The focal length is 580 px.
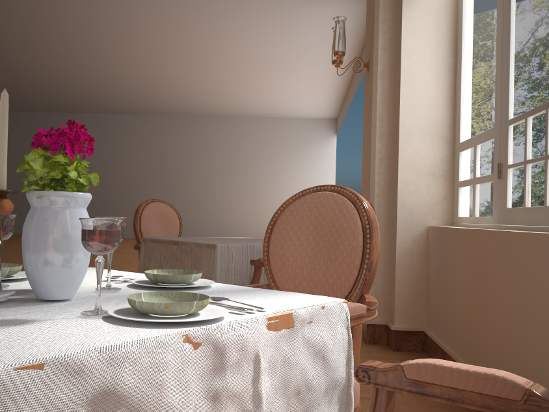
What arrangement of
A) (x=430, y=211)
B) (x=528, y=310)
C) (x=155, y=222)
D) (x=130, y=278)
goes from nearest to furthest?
(x=130, y=278)
(x=528, y=310)
(x=430, y=211)
(x=155, y=222)

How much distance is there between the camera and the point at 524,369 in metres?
2.05

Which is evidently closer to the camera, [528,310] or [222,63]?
[528,310]

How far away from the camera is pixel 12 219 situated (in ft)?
3.49

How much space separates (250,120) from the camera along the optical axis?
18.4 m

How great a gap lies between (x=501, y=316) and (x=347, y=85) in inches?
468

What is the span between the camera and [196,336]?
0.75m

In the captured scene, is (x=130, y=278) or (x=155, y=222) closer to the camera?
(x=130, y=278)

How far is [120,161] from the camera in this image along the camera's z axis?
1858 centimetres

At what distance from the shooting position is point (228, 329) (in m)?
0.80

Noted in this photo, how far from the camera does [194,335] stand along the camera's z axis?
0.75 metres

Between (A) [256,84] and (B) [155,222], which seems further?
(A) [256,84]

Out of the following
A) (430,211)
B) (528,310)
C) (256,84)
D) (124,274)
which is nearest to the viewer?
(124,274)

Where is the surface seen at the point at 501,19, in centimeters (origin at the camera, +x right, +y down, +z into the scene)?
(112, -92, 284)

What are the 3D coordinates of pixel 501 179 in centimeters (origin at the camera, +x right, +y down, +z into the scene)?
(109, -13, 278)

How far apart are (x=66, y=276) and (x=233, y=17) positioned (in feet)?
29.1

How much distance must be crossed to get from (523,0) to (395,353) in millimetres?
2142

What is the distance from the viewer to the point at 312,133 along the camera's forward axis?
1830 centimetres

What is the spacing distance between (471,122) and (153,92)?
42.2ft

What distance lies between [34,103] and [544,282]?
58.1 ft

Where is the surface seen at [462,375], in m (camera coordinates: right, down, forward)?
(0.26, 0.23, 0.80)

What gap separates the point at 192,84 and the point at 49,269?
13679 mm

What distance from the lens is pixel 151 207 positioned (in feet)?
13.6
